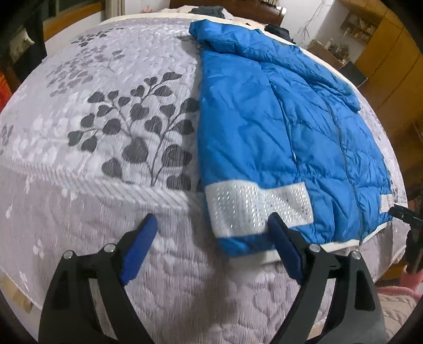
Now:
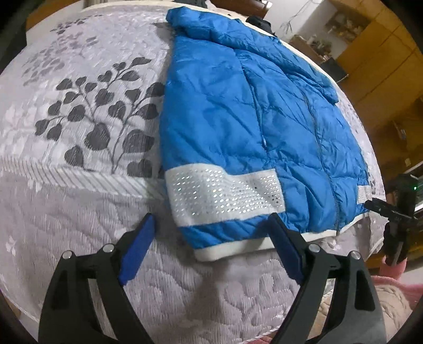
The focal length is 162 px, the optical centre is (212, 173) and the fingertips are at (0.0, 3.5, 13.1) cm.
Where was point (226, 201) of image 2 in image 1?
[261, 214]
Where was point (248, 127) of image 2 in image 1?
[279, 142]
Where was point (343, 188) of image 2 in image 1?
[366, 198]
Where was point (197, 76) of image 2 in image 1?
[229, 92]
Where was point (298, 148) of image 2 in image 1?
[325, 161]
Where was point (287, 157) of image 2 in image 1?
[315, 170]
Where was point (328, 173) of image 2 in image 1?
[353, 183]
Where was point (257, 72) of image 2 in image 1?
[284, 86]
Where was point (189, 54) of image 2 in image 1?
[218, 69]
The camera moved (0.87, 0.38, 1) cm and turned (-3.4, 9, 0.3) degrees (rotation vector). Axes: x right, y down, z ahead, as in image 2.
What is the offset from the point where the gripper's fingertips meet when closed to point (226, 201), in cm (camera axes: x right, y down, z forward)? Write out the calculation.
Same point in image 1: (261, 214)
Lens distortion: small
Without the rotation = (261, 214) rotated by (3.4, -9, -0.3) degrees = (234, 203)
Shift in x = 234 - 226 = 8 px, too small to triangulate
Estimated depth ~ 10.8 cm
Right of the camera = (x - centre x) * depth / focal length = (226 - 212) * 10.8 / 162 = 0.9 cm
Down from the camera = (y - centre y) * depth / focal length = (201 - 173) * 10.8 / 162 = 1.9 cm
From the fingertips = (right, down, depth) - fingertips = (0.9, 1.9, 10.8) - (0.0, 3.5, 13.1) = (0.9, -1.6, -2.3) cm
If I closed now, would that point be between the fingertips? no
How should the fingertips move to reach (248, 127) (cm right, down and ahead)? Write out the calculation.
Same point in image 1: (279, 142)
Lens distortion: small
Without the rotation = (279, 142) rotated by (3.4, -9, -0.3) degrees = (251, 133)
Shift in y = 133 - 127 = 6 px, too small to triangulate
Estimated depth ~ 15.0 cm
Right of the camera ~ 3.4 cm
Down from the camera ~ -4.4 cm
From the fingertips = (right, down, depth) - fingertips = (3.4, -4.4, 15.0) - (0.0, 3.5, 13.1) = (3.4, -7.9, 1.9) cm
If I closed now, would that point be between the fingertips? no
